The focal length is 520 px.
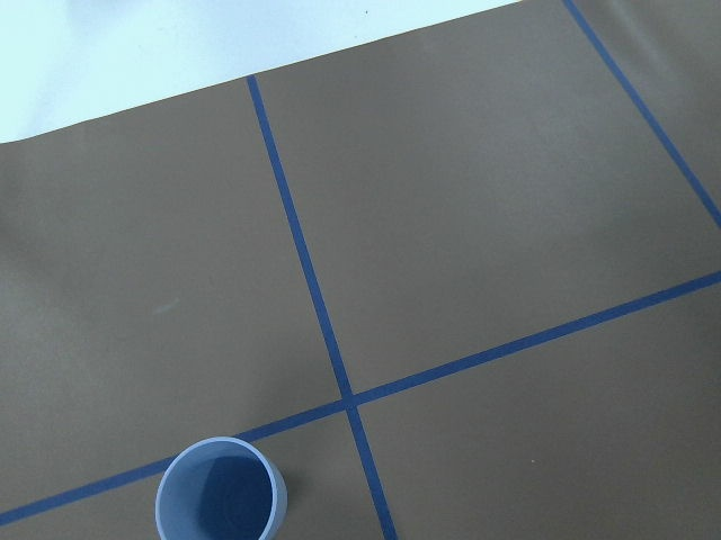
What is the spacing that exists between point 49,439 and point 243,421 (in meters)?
0.174

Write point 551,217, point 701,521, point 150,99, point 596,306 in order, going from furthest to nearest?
point 150,99
point 551,217
point 596,306
point 701,521

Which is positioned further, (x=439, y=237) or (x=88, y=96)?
(x=88, y=96)

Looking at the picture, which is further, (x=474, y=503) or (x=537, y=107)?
(x=537, y=107)

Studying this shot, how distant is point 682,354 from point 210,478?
41.8 centimetres

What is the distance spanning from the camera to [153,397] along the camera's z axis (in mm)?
473

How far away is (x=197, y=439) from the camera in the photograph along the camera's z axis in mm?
457

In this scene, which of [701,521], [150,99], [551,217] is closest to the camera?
[701,521]

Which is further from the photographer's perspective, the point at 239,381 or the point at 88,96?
the point at 88,96

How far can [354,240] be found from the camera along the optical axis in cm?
52.6

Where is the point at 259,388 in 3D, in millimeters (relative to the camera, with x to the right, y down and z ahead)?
(-91, 104, 472)

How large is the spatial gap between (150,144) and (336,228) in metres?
0.236

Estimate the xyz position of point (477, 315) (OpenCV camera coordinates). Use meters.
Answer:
(0.109, 0.040, 0.491)

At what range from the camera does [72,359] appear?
49.0 centimetres

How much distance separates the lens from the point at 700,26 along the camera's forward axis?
61.7cm

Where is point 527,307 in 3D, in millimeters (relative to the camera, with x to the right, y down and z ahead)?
(156, 33, 492)

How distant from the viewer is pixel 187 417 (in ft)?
1.524

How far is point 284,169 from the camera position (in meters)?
0.563

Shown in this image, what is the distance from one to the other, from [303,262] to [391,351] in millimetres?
124

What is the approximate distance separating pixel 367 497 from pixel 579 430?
18.9 centimetres

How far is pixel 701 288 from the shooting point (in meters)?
0.491

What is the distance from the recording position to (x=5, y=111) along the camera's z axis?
62.0cm

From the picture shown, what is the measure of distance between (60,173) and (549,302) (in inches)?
20.85
